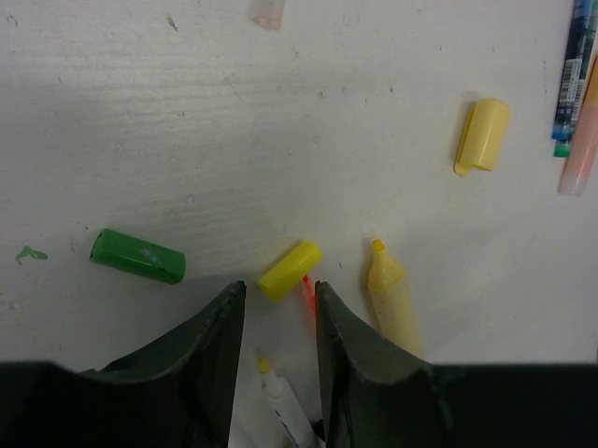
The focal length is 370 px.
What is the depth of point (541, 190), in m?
0.294
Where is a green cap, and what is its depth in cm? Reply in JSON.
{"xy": [115, 249], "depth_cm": 12.2}
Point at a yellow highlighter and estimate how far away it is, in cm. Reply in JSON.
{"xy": [387, 277], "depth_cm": 19.7}
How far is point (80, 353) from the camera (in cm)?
13.0
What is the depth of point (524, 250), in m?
0.300
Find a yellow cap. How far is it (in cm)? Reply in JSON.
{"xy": [278, 280], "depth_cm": 15.9}
